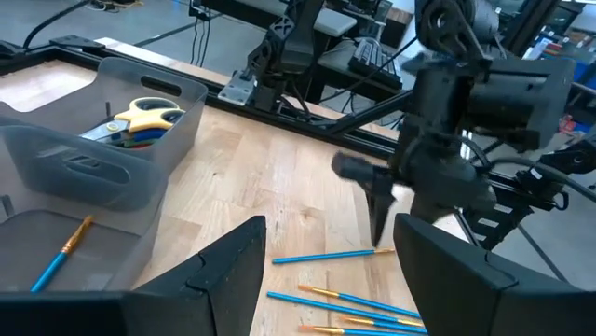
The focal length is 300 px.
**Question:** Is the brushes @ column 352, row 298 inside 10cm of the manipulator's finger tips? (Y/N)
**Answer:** N

